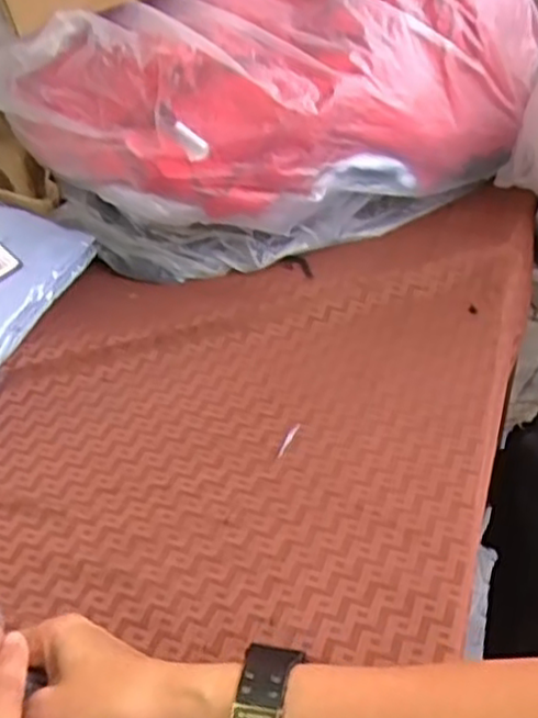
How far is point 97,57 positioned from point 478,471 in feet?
1.516

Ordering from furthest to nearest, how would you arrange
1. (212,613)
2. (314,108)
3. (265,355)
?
(265,355) > (314,108) > (212,613)

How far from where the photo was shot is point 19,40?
0.660 meters

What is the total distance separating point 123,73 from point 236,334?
9.75 inches

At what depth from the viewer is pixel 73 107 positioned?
0.667 metres

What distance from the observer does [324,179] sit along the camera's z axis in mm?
657

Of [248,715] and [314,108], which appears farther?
[314,108]

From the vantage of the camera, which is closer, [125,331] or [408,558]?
[408,558]

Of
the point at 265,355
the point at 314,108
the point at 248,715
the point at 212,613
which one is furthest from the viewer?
the point at 265,355

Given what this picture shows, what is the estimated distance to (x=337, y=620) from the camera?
1.609 ft

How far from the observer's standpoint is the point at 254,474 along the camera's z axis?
58.6 centimetres

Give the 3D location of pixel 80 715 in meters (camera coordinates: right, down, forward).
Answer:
(-0.091, 0.172, 0.376)

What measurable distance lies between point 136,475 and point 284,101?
0.327 m

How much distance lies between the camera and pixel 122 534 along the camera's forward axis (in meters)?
0.562

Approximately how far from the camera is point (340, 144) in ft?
2.122

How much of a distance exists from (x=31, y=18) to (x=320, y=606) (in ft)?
1.755

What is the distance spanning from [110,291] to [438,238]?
1.082 ft

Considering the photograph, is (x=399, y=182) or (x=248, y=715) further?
(x=399, y=182)

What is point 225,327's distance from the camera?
0.706m

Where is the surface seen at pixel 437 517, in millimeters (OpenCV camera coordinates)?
(121, 113, 535)

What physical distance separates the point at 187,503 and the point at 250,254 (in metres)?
0.267

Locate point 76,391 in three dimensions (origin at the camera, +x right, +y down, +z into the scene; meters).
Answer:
(-0.171, 0.028, 0.680)

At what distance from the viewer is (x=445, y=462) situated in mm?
568
